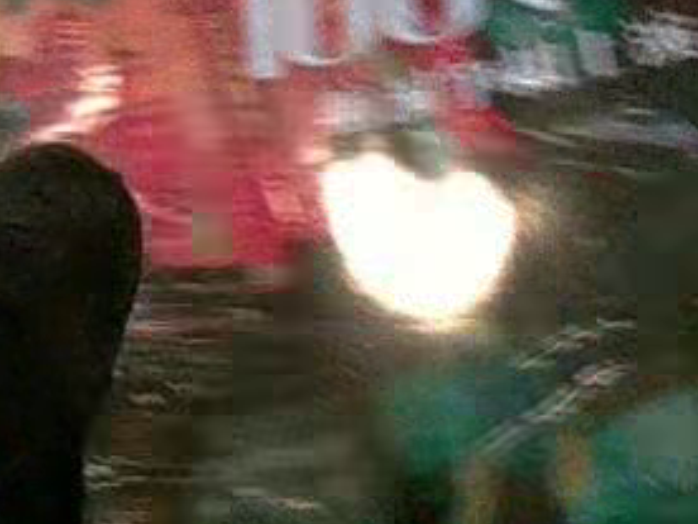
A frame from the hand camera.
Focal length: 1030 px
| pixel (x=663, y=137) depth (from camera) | 15.0 centimeters. |
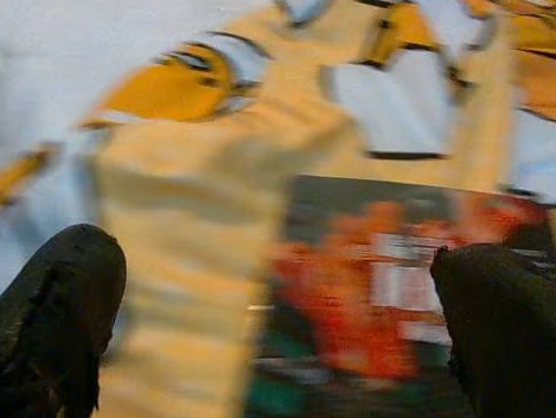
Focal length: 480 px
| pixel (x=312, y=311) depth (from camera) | 21.8 centimeters. |
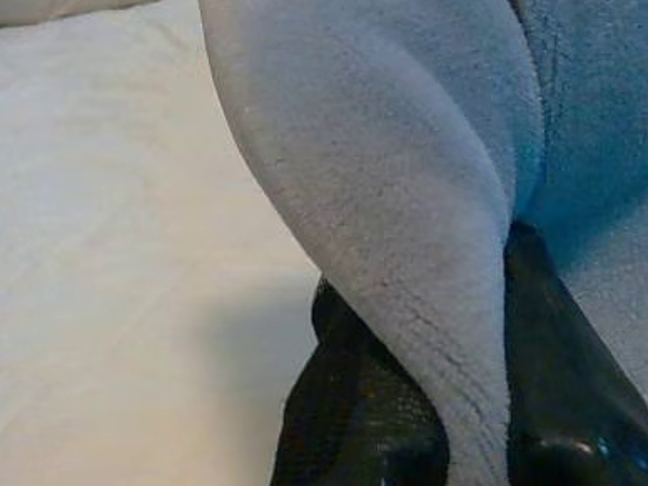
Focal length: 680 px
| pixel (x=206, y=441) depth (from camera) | 34.3 centimeters. |
